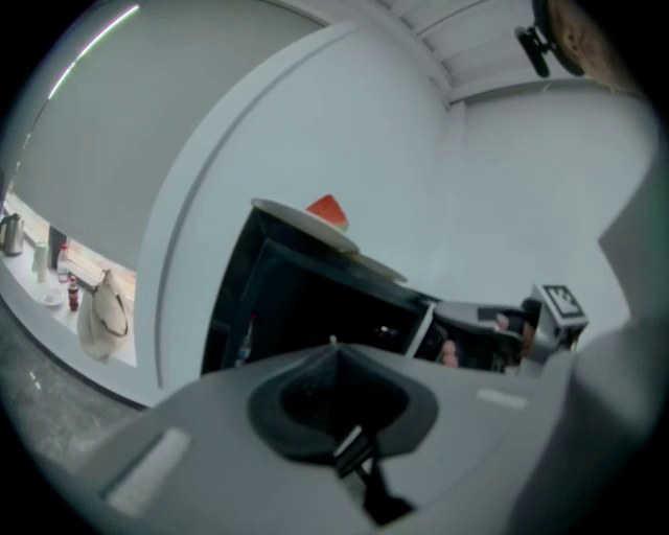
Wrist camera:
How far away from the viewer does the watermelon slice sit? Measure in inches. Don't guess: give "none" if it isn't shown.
7in
